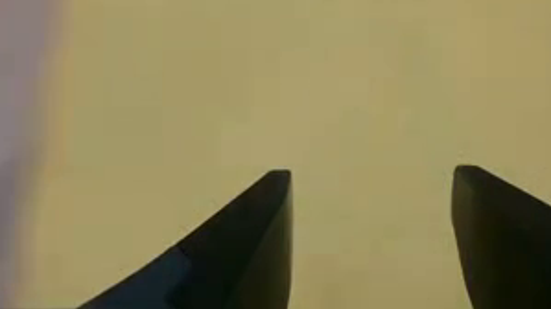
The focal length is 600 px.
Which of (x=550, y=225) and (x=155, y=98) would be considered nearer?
(x=550, y=225)

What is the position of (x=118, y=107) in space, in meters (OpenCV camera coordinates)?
(-0.050, -0.016, 0.196)

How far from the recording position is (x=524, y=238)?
7.6 cm

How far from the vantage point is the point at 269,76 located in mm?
198

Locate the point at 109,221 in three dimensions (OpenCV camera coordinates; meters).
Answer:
(-0.050, 0.020, 0.188)

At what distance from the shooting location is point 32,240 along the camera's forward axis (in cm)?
18.7

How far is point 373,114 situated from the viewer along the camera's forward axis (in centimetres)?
19.8

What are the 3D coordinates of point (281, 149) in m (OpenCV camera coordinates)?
(0.002, -0.002, 0.192)

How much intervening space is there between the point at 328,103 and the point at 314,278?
0.056 m

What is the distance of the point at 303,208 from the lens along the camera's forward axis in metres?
0.188

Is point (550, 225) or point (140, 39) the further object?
point (140, 39)

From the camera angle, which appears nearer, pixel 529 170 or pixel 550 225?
pixel 550 225

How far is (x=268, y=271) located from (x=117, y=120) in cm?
12.8

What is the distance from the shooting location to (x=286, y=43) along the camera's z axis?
202mm

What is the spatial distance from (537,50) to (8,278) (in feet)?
0.609

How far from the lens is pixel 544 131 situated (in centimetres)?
19.8

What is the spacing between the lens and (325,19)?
205mm

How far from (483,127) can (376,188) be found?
43mm

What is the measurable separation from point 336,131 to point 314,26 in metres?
0.038

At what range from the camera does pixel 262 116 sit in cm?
19.5

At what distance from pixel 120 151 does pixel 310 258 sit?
6.8cm
